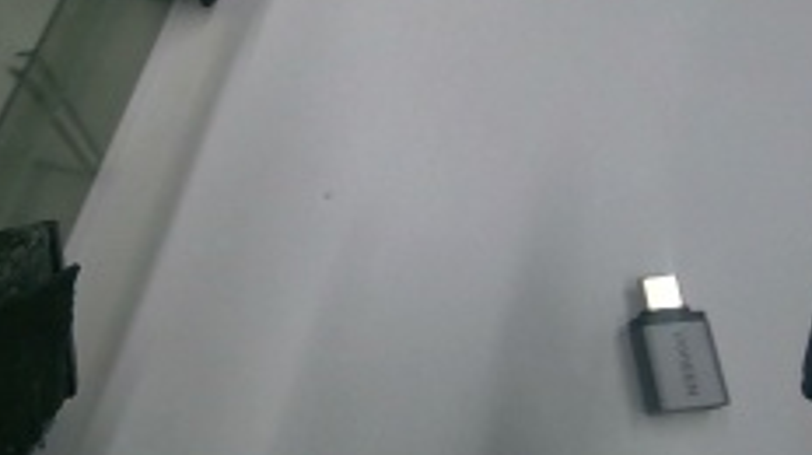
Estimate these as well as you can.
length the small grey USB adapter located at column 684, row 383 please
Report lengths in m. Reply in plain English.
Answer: Approximately 0.025 meters.
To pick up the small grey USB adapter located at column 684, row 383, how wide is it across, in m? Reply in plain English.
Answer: 0.015 meters wide.
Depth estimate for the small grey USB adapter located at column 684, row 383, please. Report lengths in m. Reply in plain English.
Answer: Looks like 0.142 meters.
